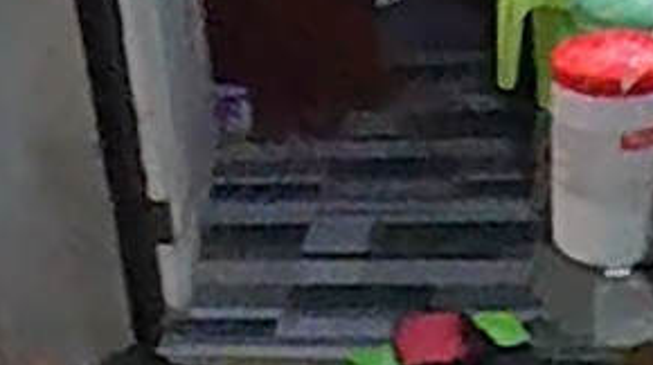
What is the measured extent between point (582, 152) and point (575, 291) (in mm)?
115

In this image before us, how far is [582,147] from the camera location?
3.768ft

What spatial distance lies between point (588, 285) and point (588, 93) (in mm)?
162

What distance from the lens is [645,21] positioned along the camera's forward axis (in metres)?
1.245

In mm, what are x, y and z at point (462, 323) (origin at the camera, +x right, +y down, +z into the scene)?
(177, 183, 1804)

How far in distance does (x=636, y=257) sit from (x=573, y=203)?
0.069 metres

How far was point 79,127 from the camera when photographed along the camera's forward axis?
9.513 ft

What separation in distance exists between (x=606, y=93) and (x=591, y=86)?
0.014 metres

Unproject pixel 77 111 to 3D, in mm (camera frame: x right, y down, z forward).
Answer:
(-531, -152, 2917)

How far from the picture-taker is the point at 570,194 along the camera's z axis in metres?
1.164

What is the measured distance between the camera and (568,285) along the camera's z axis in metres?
1.165

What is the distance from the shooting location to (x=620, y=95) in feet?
3.693

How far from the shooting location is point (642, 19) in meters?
1.248

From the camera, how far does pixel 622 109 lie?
3.719 ft

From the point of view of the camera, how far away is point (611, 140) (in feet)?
3.734

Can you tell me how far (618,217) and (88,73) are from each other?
193.0 cm

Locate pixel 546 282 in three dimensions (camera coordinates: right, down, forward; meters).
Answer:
(0.186, 0.085, 1.186)

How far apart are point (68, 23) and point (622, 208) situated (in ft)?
6.311
